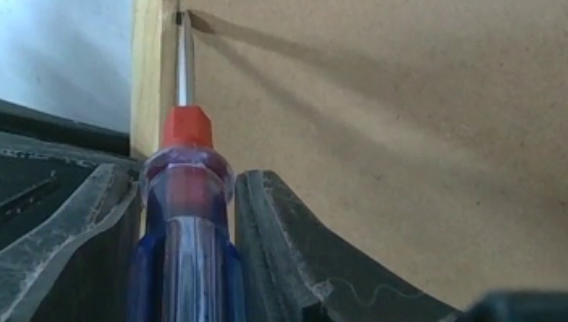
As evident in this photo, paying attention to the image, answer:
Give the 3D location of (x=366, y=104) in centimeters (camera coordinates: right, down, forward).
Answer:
(2.2, -1.6, 19.3)

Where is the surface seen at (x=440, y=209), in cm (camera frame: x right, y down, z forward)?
(3.9, 1.2, 18.8)

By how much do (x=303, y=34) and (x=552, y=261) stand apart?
3.36 inches

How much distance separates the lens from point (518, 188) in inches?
6.78

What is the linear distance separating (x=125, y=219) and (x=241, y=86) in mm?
119

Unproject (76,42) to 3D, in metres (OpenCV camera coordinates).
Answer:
(-0.087, -0.049, 0.283)

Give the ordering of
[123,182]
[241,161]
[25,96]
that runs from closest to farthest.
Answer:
1. [123,182]
2. [241,161]
3. [25,96]

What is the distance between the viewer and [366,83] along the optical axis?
191mm

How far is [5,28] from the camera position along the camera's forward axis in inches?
12.46

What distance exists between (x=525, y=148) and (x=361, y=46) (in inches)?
1.89

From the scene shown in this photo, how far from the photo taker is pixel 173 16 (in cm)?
22.8

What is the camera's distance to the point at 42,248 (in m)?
0.093

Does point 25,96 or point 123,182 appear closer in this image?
point 123,182

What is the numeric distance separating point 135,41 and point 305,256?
159 millimetres

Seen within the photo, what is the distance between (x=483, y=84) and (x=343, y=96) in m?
0.040

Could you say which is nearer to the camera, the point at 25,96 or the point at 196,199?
the point at 196,199

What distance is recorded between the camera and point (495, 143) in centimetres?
17.3

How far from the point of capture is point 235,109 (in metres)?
0.226

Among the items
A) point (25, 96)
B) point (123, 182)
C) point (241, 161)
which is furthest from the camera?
point (25, 96)

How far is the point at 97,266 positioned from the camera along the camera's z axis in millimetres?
89

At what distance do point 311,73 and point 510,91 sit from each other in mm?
57

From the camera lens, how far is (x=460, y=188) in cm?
18.2
